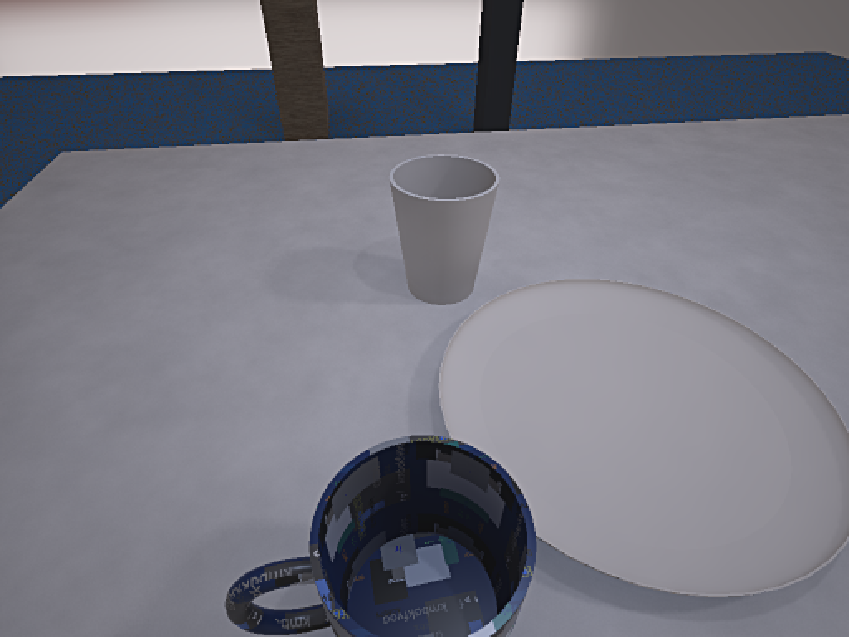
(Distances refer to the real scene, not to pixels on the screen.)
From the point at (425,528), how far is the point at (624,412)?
16.2 cm
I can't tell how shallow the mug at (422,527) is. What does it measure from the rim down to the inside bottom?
8.0 cm
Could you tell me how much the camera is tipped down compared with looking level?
40 deg
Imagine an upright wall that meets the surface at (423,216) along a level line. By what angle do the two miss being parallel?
7 deg
